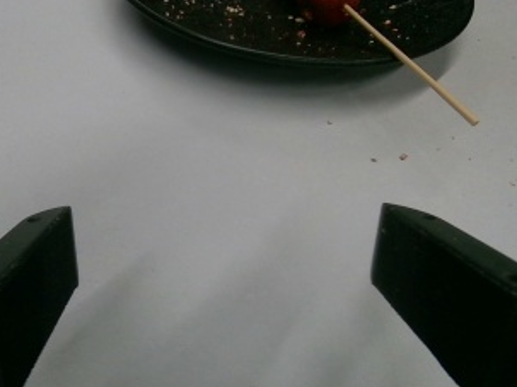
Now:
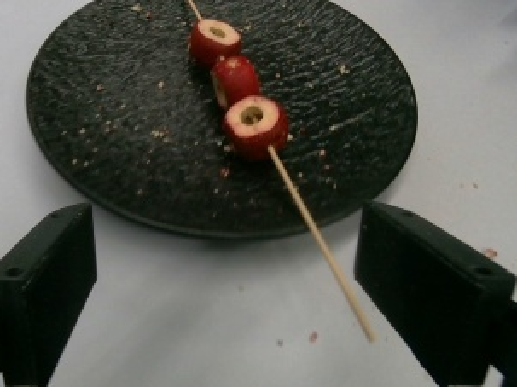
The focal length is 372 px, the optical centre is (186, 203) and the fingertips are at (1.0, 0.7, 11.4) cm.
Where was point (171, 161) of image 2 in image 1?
[250, 26]
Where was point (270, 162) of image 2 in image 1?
[347, 22]
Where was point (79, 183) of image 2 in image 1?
[176, 25]
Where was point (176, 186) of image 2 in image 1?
[261, 39]
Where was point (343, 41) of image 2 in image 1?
out of view
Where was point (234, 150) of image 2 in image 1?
[308, 18]
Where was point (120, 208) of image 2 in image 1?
[217, 41]
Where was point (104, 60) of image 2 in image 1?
out of view
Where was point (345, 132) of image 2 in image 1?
[405, 9]
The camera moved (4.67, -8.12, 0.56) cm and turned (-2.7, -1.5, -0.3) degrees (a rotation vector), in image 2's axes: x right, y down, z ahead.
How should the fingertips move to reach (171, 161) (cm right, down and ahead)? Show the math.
In image 1: (250, 26)
Lens distortion: small
Corrected for the turn = (250, 26) rotated by (2.7, 1.5, 0.3) degrees = (263, 3)
Disparity in y = 3 - 161 = -158 px
Pixels from centre = 3 - 203 = -200 px
Depth = (focal length * move down - pixels from centre * move ahead) / disparity = (372 * (-8.12) - (-200) * 0.56) / (-158) = (-3020.64 - (-112)) / (-158) = -2908.64 / (-158) = 18.4 cm
Right of the camera = (x - centre x) * depth / focal length = (171 - 186) * 18.4 / 372 = -0.7 cm
Down from the camera = (y - centre y) * depth / focal length = (161 - 203) * 18.4 / 372 = -2.1 cm
Offset = (right, down, depth) - fingertips = (-0.7, -2.1, 18.4) - (1.0, 0.7, 11.4) = (-1.7, -2.8, 7.0) cm
Between the fingers? no
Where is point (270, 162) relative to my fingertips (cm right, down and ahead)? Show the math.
In image 1: (347, 22)
Lens distortion: small
Corrected for the turn = (347, 22) rotated by (2.7, 1.5, 0.3) degrees = (364, -2)
Disparity in y = -2 - 162 = -164 px
Pixels from centre = -2 - 203 = -205 px
Depth = (focal length * move down - pixels from centre * move ahead) / disparity = (372 * (-8.12) - (-205) * 0.56) / (-164) = (-3020.64 - (-114.8)) / (-164) = -2905.84 / (-164) = 17.7 cm
Right of the camera = (x - centre x) * depth / focal length = (270 - 186) * 17.7 / 372 = 4.0 cm
Down from the camera = (y - centre y) * depth / focal length = (162 - 203) * 17.7 / 372 = -2.0 cm
Offset = (right, down, depth) - fingertips = (4.0, -2.0, 17.7) - (1.0, 0.7, 11.4) = (3.0, -2.7, 6.3) cm
Between the fingers? no
